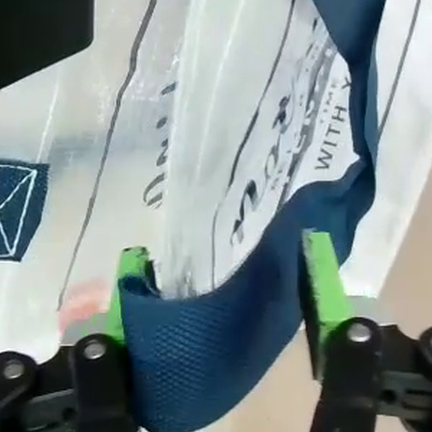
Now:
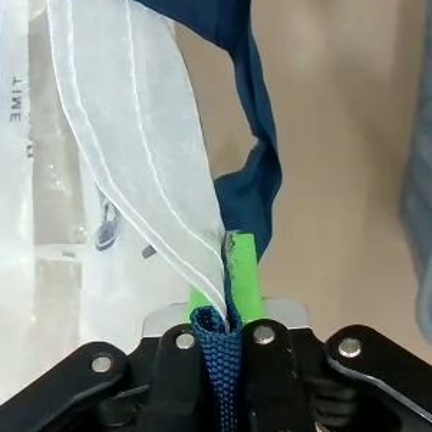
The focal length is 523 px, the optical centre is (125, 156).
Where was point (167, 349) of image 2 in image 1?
on the gripper
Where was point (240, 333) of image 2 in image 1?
on the gripper
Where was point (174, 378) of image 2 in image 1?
on the gripper
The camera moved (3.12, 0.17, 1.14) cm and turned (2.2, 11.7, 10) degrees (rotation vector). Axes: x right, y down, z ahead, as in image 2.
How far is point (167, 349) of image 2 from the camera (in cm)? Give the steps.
In image 1: it moves with the camera, so can't triangulate
Estimated depth: about 10.2 cm
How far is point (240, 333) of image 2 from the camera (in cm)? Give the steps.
In image 1: it moves with the camera, so can't triangulate
Estimated depth: about 10.5 cm
